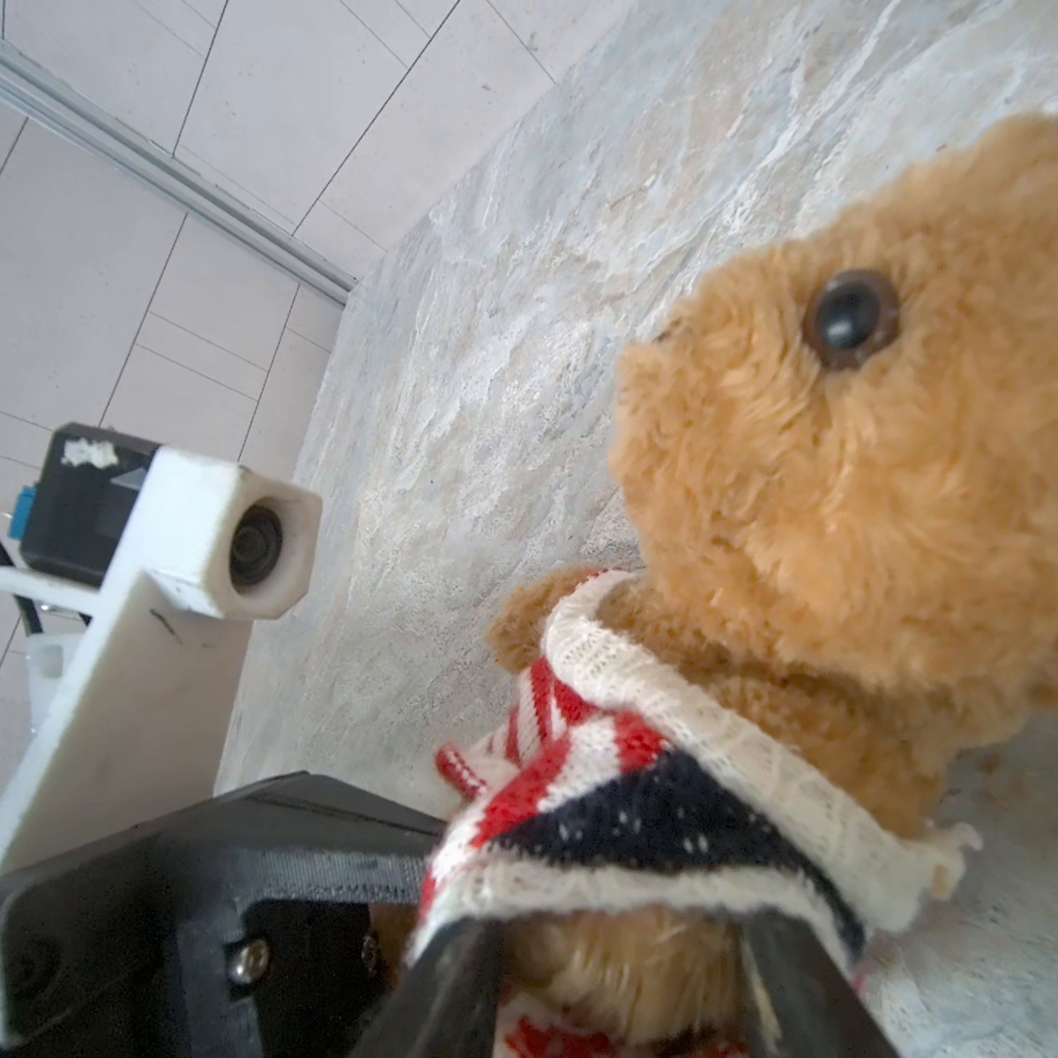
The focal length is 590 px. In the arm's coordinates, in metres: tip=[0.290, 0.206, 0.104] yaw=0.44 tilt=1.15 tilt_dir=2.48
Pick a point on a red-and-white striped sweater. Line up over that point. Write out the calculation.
Red-and-white striped sweater: at (622, 786)
Where the gripper would land: (856, 904)
Offset right in the picture ≈ 0.020 m (measured parallel to the ground, though from here the point appears left of the landing spot)
Offset up in the picture ≈ 0.014 m
Picture right, in the arm's axes = (cos(yaw), sin(yaw)) = (cos(0.44), sin(0.44)) = (0.905, 0.426)
Picture up, in the arm's axes = (-sin(yaw), cos(yaw)) = (-0.426, 0.905)
Move = offset right × picture right + offset up × picture up = 0.020 × (0.905, 0.426) + 0.014 × (-0.426, 0.905) = (0.012, 0.021) m
New position = tip + move = (0.290, 0.206) + (0.012, 0.021) = (0.302, 0.227) m
Length of the move = √(0.012² + 0.021²) = 0.024 m
Lined up to begin with (within 0.02 m)? 0.024 ≥ 0.02, so no
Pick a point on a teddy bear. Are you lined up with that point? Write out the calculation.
Teddy bear: at (987, 438)
Where the gripper would land: (856, 904)
Offset right in the picture ≈ 0.069 m
Offset up in the picture ≈ 0.050 m
Picture right, in the arm's axes = (cos(yaw), sin(yaw)) = (cos(0.44), sin(0.44)) = (0.905, 0.426)
Picture up, in the arm's axes = (-sin(yaw), cos(yaw)) = (-0.426, 0.905)
Move = offset right × picture right + offset up × picture up = 0.069 × (0.905, 0.426) + 0.050 × (-0.426, 0.905) = (0.041, 0.075) m
New position = tip + move = (0.290, 0.206) + (0.041, 0.075) = (0.331, 0.281) m
Length of the move = √(0.041² + 0.075²) = 0.085 m
Lined up (within 0.02 m)? 0.085 ≥ 0.02, so no
